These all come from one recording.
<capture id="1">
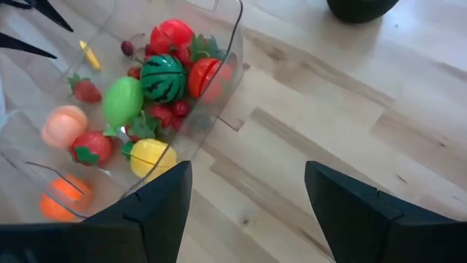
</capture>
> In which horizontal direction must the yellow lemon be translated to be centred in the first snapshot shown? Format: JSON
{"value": "right"}
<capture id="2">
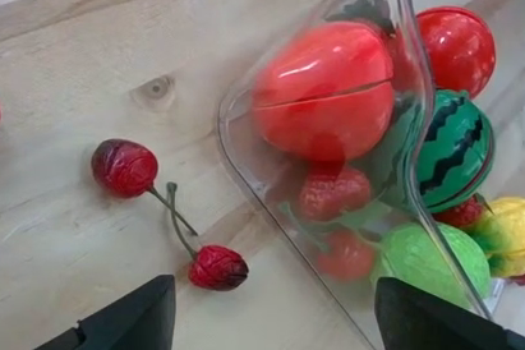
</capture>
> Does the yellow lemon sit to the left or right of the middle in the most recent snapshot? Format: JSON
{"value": "right"}
